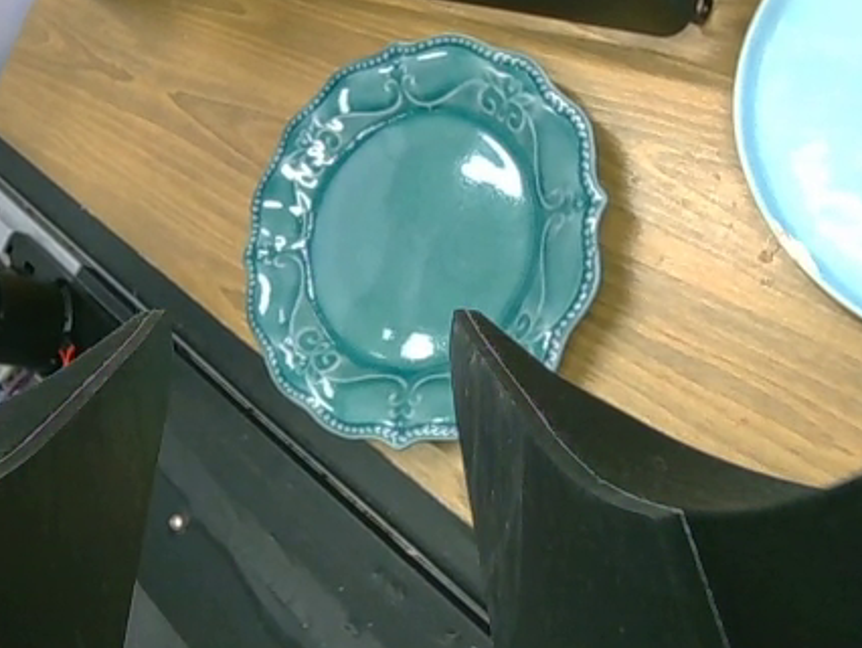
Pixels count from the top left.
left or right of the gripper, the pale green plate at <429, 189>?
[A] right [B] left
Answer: A
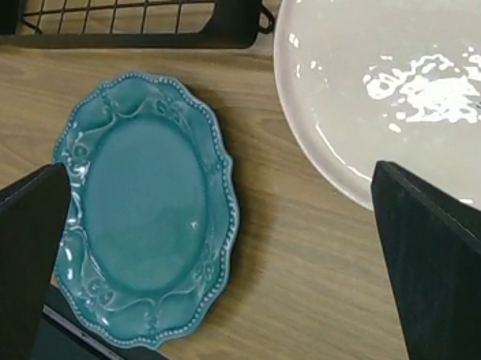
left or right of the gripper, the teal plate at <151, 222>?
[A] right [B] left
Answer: B
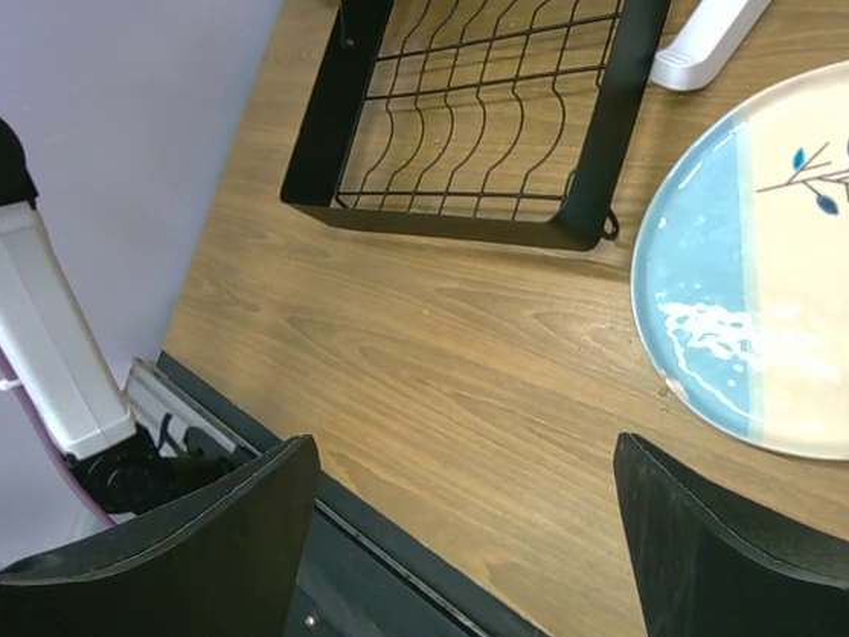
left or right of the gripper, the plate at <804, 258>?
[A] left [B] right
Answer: B
